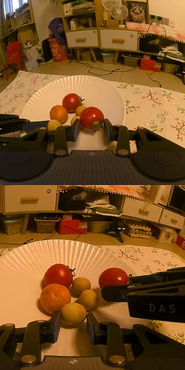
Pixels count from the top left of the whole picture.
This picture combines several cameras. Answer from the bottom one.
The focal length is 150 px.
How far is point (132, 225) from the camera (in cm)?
122.2
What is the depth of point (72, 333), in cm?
15.7
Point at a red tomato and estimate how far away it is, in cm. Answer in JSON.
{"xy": [58, 275], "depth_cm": 19.6}
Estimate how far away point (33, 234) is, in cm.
107.0
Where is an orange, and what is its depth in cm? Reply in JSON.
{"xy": [55, 297], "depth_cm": 16.7}
